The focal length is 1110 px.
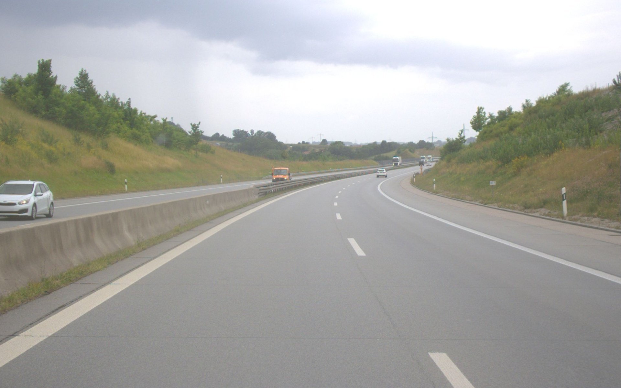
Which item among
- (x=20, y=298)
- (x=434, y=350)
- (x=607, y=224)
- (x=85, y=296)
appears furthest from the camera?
(x=607, y=224)

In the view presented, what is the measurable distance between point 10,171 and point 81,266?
60112 mm

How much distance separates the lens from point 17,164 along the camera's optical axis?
254 ft

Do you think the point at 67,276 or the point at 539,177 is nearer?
the point at 67,276

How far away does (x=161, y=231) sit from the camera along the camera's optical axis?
25.9m

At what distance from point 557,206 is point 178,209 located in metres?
20.9

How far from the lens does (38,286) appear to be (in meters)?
14.1

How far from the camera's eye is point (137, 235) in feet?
75.5

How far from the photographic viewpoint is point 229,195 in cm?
4559

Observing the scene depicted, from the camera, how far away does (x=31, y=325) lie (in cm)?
1117

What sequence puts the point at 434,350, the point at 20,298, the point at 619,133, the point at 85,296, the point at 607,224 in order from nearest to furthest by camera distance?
the point at 434,350 → the point at 20,298 → the point at 85,296 → the point at 607,224 → the point at 619,133

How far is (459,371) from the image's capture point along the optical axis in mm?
8854

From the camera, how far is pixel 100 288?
14.7 meters

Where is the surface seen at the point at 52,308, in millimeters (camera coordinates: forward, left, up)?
(12483, 2878, -1328)

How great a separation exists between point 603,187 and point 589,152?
19.5 m

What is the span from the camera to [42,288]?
544 inches

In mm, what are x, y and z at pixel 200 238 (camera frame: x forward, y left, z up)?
(25884, 2529, -1119)

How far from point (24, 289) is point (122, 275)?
3.02 meters

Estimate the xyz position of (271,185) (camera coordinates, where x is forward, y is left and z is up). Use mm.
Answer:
(71258, 2365, 294)

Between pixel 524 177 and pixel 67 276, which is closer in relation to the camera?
pixel 67 276

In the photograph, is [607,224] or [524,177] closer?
[607,224]

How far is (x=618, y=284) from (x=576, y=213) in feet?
80.9

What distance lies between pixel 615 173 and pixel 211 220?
19444 mm
